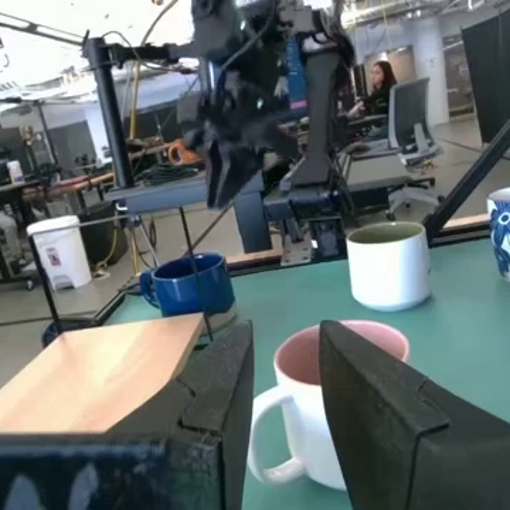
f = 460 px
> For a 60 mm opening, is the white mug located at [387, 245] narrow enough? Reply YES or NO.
NO
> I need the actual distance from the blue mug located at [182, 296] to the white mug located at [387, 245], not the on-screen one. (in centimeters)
26.5 cm
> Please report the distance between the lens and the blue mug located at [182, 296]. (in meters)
0.601 m
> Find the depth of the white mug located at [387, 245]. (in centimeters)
53.8 cm
